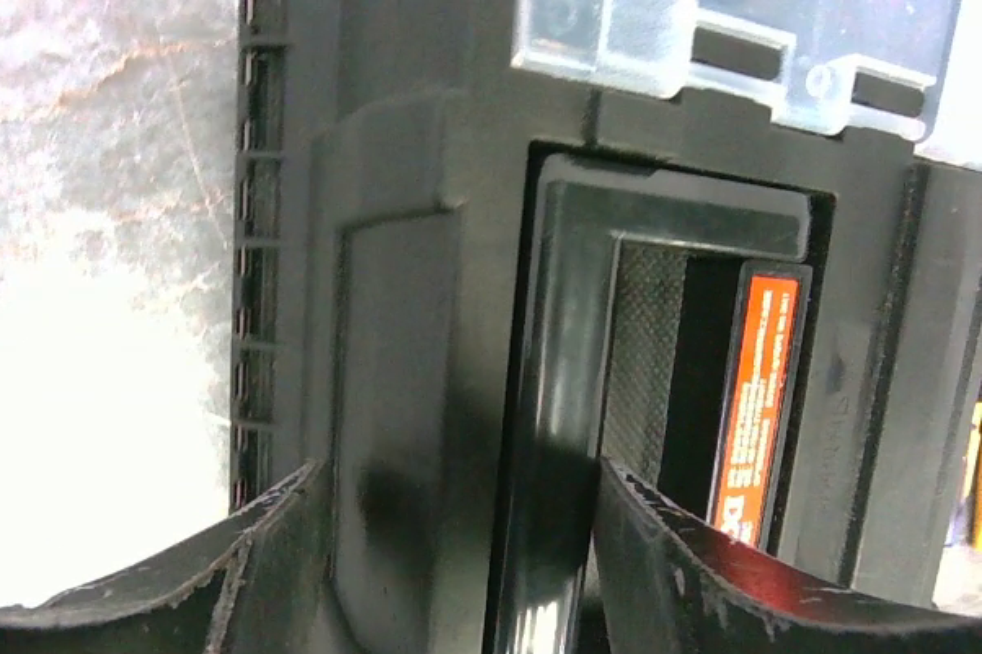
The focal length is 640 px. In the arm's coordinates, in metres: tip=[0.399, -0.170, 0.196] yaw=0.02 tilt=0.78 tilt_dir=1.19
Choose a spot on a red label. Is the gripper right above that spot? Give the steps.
Red label: pixel (762, 367)
Spot straight below the gripper: (461, 477)
Error right in the picture ≈ 0.066 m
Error up in the picture ≈ 0.026 m
Picture right, in the arm's axes = (cos(yaw), sin(yaw)) = (cos(0.02), sin(0.02)) = (1.000, 0.020)
Picture up, in the arm's axes = (-sin(yaw), cos(yaw)) = (-0.020, 1.000)
Move = error right * picture right + error up * picture up = 0.066 * (1.000, 0.020) + 0.026 * (-0.020, 1.000) = (0.065, 0.027) m
Goal = tip + move = (0.399, -0.170) + (0.065, 0.027) = (0.464, -0.143) m
Distance to move = sqrt(0.065^2 + 0.027^2) = 0.070 m
Lined up (within 0.02 m)? 0.070 >= 0.02, so no
